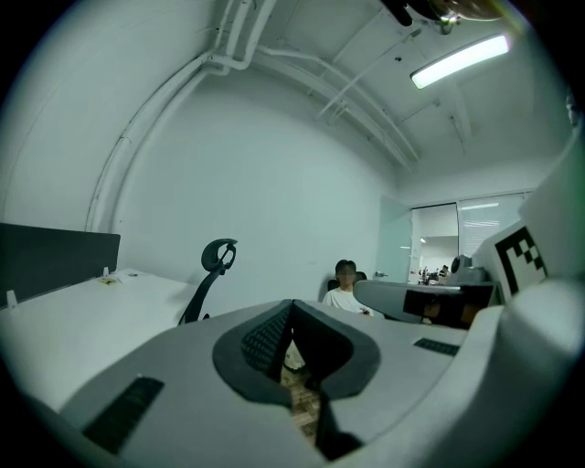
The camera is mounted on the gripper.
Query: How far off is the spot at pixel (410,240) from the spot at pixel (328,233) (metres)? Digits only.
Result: 1.95
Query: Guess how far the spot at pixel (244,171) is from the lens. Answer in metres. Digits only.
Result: 1.11
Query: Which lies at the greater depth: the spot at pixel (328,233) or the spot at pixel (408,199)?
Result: spot at pixel (408,199)
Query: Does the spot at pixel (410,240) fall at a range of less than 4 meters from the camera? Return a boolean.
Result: true
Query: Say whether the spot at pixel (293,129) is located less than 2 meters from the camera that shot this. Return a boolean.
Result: true
